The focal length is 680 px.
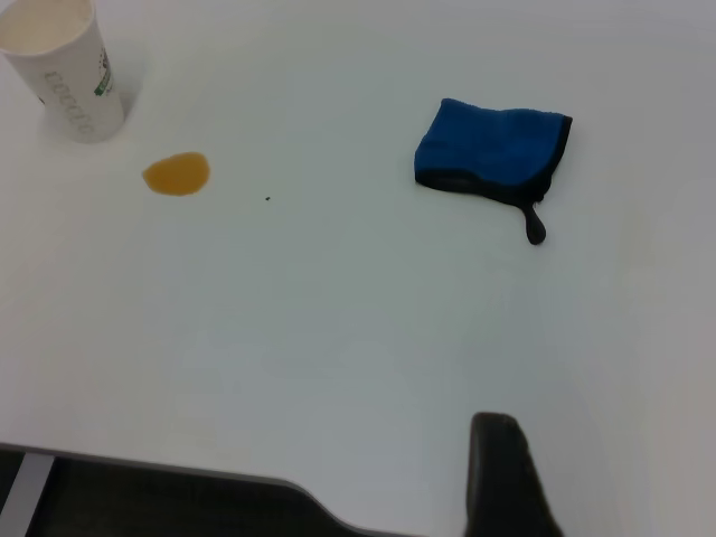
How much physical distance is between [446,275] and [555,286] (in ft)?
0.277

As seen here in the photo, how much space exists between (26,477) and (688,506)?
554 millimetres

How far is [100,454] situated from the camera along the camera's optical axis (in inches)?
19.29

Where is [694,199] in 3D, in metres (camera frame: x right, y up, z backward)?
(0.284, 0.062, -0.570)

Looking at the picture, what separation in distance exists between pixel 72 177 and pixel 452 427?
41.2 cm

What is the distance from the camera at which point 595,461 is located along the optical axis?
46.3 centimetres

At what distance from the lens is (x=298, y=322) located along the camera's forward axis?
535mm

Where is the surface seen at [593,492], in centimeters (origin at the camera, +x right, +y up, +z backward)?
(15.9, -14.4, -45.2)

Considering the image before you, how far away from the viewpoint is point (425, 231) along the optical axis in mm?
572

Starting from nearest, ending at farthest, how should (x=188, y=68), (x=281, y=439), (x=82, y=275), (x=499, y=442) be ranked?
(x=499, y=442) < (x=281, y=439) < (x=82, y=275) < (x=188, y=68)

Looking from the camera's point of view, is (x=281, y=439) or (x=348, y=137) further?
(x=348, y=137)

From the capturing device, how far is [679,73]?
0.648 meters

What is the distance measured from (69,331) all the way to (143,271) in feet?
0.244

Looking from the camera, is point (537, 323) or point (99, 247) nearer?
point (537, 323)

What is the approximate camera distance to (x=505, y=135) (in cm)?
60.2

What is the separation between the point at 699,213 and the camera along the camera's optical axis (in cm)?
56.3

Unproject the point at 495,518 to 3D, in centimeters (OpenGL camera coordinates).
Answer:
(1.9, -3.2, -9.1)

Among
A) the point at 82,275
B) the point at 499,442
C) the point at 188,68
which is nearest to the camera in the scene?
the point at 499,442

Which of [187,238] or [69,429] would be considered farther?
[187,238]

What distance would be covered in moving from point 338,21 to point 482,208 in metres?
0.283

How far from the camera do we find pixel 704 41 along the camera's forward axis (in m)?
0.667

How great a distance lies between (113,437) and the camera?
496 mm

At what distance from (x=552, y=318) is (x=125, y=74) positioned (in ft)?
1.596
